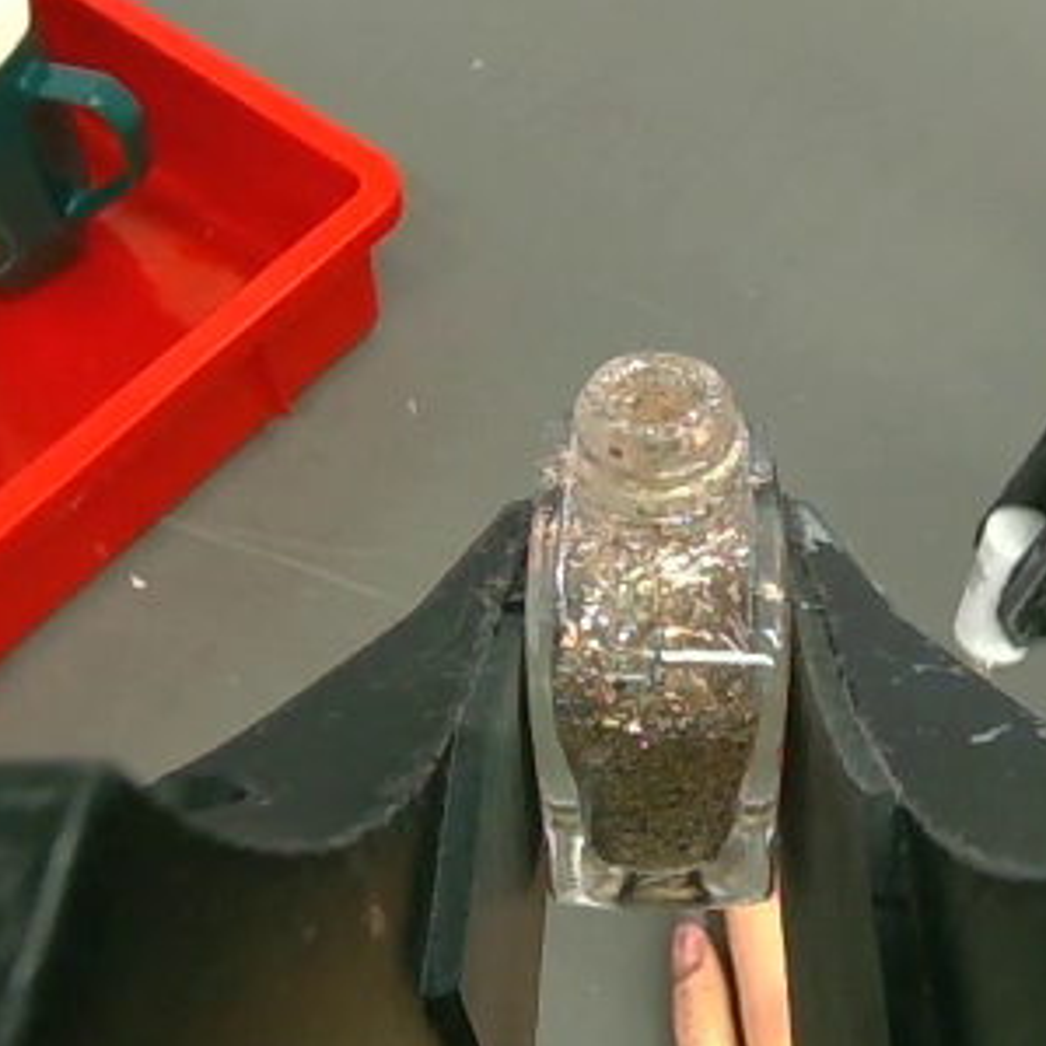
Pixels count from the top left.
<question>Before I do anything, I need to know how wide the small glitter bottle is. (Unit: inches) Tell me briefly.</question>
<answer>Around 0.8 inches, I'd say.</answer>
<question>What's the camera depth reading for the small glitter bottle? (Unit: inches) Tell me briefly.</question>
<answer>About 4.1 inches from the camera.</answer>
